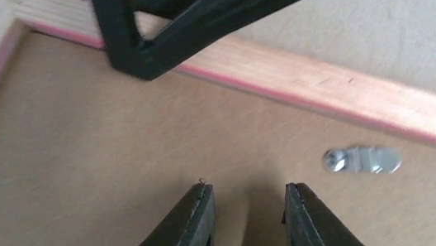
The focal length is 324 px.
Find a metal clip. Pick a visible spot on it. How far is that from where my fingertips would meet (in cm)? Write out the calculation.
Where the fingertips would meet: pixel (249, 203), depth ≈ 9.5 cm
Metal clip: pixel (362, 160), depth ≈ 11.3 cm
Ahead = object depth - fingertip depth = 11.3 - 9.5 = 1.8 cm
Right of the fingertips ≈ 4.0 cm
Down from the fingertips ≈ -0.9 cm
Total distance = √(ahead² + right² + down²) = √(1.8² + 4.0² + (-0.9)²) = 4.5 cm
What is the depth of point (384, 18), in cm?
13.3
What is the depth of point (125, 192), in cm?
11.1
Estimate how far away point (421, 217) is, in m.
0.110
